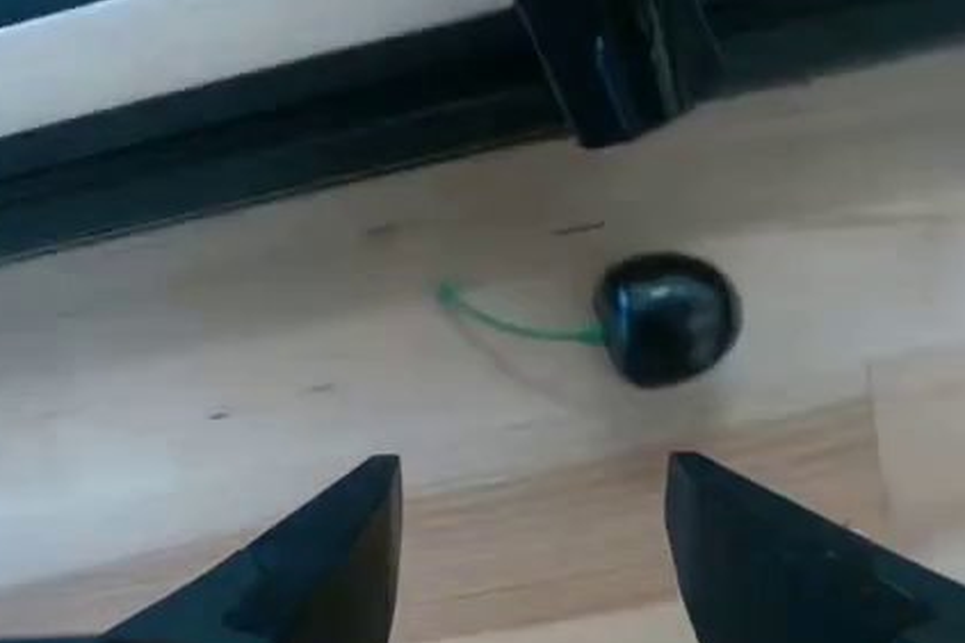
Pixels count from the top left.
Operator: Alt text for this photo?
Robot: A shiny, dark, cherry-like object with a thin stem lies on a pale wooden surface near a gripper's dark fingers.
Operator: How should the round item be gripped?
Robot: Close the fingers gently around its rounded body, since its smooth surface could slip or roll and the thin stem may bend or come off.
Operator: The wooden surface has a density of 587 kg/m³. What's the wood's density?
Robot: 587 kg/m³
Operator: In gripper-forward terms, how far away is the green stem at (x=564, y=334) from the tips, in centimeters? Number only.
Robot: 4.3
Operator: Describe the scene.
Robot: A glossy, dark round object with a curved green stem rests on a light wood-grain surface. Two dark gripper fingers reach in from the bottom of the view. A dark-edged object with a pale upper part runs along the top, with another dark piece jutting down from it.
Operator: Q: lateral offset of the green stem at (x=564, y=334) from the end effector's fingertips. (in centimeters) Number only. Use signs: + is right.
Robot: +0.7
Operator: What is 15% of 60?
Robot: 9
